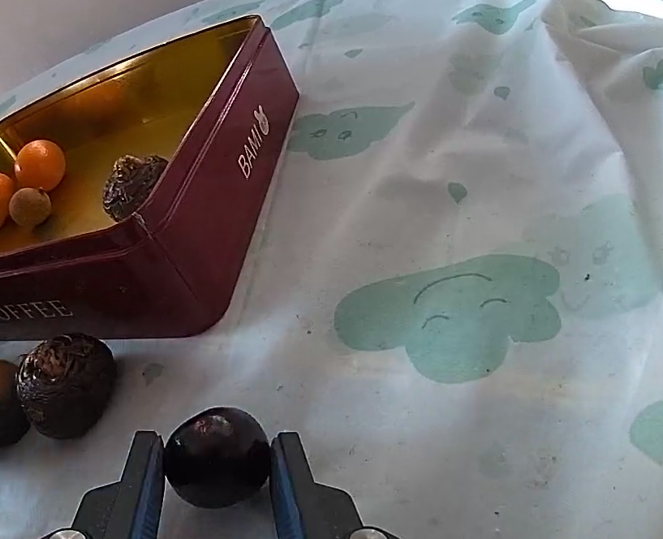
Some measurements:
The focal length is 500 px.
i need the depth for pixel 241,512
About 11.7 cm.
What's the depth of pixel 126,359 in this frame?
Depth: 16.7 cm.
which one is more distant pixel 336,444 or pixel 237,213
It would be pixel 237,213.
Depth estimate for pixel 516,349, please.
Pixel 516,349 sits about 12.9 cm away.
